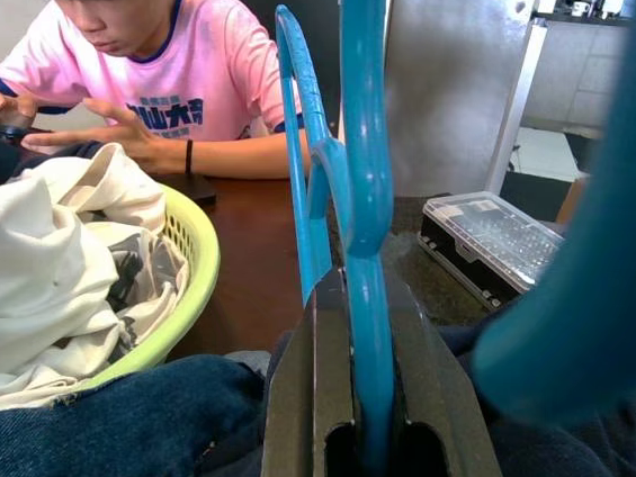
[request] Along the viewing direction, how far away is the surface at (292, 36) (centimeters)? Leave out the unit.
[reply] 15.1
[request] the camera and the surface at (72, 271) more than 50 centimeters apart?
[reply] nope
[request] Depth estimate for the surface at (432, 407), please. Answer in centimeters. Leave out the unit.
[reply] 6.5
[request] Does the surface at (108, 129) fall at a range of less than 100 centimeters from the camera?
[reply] yep
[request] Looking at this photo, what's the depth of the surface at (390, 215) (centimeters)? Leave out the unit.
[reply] 6.4
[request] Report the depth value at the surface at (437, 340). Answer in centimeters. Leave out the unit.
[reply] 8.0
